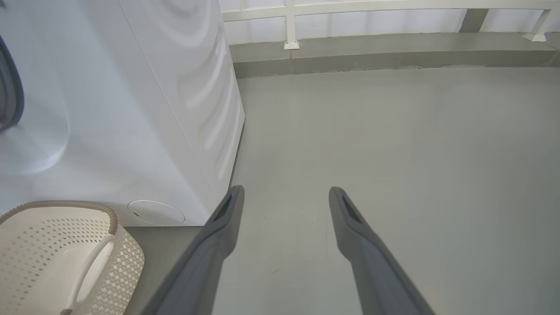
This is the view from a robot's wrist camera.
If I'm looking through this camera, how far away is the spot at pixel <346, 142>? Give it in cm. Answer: I'd estimate 58.2 cm.
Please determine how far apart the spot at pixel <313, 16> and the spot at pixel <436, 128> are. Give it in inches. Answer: Roughly 26.0 in.
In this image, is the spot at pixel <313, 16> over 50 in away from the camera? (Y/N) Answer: N
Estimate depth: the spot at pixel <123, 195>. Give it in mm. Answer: About 352 mm.
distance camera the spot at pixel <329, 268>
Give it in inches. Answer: Roughly 14.7 in from the viewpoint.
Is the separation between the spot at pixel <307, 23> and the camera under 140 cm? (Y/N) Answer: Y
